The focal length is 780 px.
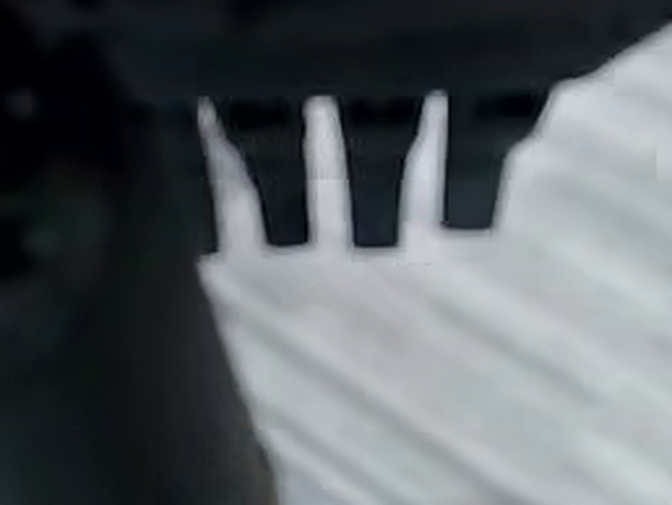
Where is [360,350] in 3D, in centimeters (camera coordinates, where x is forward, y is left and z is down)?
(61.9, -2.0, 7.7)

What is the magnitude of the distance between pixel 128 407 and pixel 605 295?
22.88 inches

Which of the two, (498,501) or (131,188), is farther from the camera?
(498,501)

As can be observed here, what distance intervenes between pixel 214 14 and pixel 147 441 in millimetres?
37

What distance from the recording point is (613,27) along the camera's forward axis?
62mm

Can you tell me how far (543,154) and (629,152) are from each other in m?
0.07

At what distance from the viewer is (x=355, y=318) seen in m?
0.63

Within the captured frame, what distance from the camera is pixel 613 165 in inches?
25.05

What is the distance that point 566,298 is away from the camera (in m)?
0.61

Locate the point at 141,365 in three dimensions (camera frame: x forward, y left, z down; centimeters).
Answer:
(6.9, 1.7, 1.0)

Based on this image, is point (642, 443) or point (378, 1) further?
point (642, 443)

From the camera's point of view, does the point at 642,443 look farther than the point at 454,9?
Yes

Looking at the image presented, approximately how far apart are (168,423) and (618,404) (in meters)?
0.56

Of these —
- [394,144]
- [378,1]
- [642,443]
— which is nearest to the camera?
[378,1]

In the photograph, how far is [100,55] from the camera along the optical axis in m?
0.06

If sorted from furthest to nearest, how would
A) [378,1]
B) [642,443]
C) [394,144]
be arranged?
[642,443], [394,144], [378,1]

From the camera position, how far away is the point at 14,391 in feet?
0.20

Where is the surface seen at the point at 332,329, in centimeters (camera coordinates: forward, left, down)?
(62.8, 0.3, 6.1)

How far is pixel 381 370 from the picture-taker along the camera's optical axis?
611 millimetres

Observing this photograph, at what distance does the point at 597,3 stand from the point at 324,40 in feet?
0.07

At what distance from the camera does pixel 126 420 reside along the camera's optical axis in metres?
0.07

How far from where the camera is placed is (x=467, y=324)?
61.2 cm
